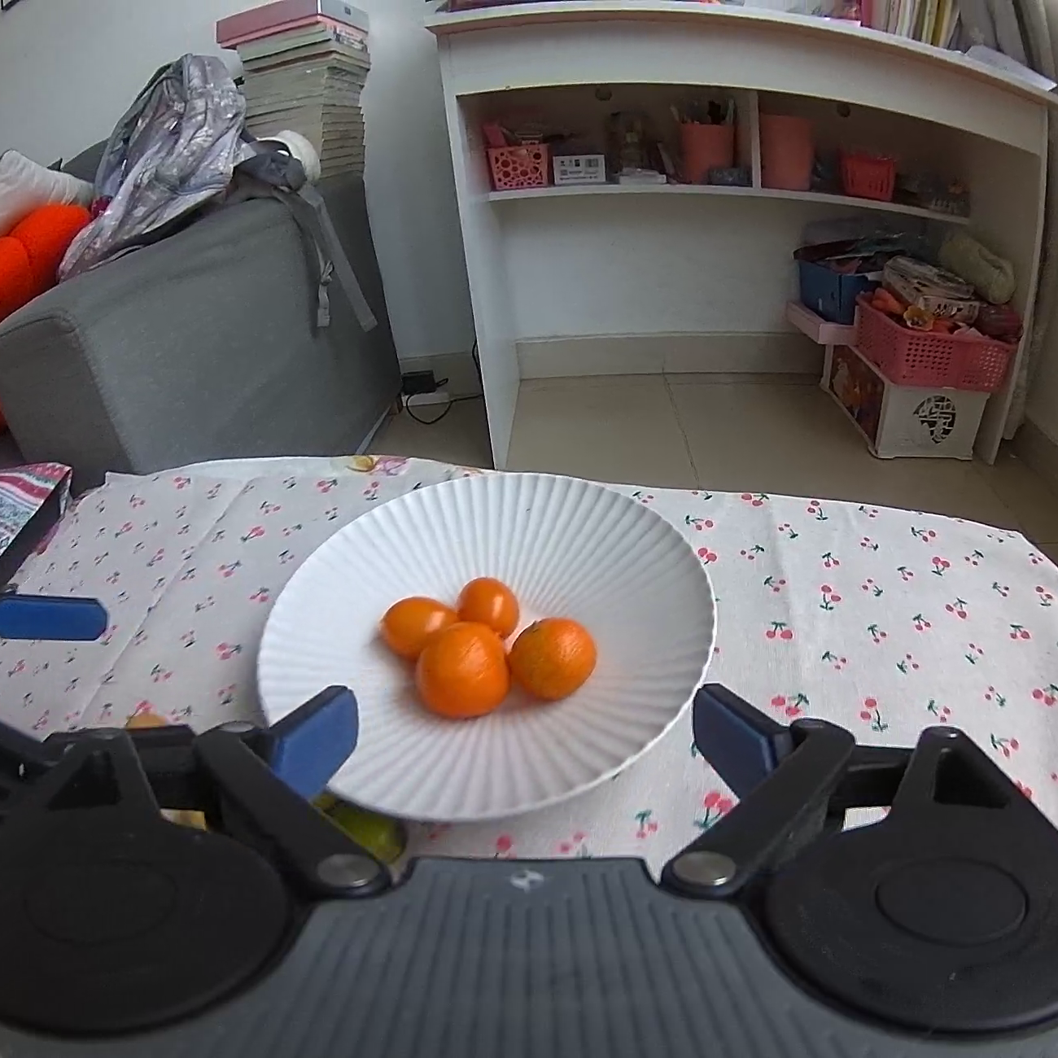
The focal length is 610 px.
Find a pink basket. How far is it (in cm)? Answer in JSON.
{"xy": [911, 358], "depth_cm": 82.4}
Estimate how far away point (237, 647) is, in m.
0.319
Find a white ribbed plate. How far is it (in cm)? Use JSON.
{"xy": [581, 553], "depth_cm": 31.7}
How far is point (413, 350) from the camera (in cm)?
126.2
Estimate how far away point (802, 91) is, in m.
0.584
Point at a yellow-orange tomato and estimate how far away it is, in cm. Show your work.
Location: (409, 622)
Edges: (389, 646), (436, 601)
Apparent span = √((436 − 389)² + (646 − 601)²) = 65 px
True span ≈ 3.2 cm
Distance from the camera = focal length × true span ÷ apparent span = 610 × 3.2 ÷ 65 = 30.0 cm
